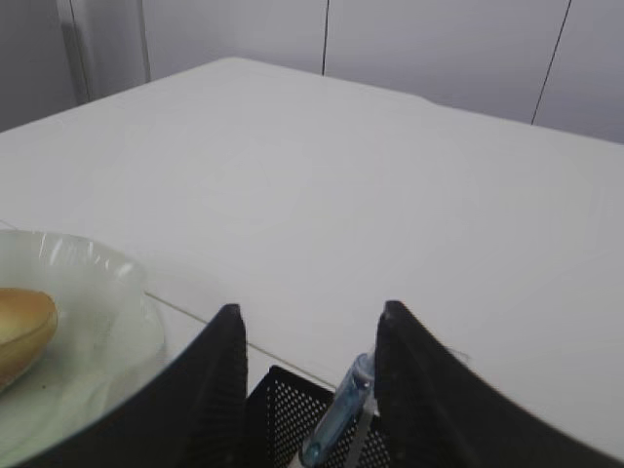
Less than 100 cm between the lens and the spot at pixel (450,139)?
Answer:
Yes
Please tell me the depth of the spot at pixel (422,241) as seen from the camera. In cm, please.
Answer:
About 45.6 cm from the camera.
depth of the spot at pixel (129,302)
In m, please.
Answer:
Looks like 0.316 m.
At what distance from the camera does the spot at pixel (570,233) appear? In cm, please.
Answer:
Roughly 47.5 cm.
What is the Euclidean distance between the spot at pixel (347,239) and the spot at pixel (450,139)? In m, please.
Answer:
Roughly 0.284 m in a straight line.
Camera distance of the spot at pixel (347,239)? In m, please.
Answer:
0.455 m or so.
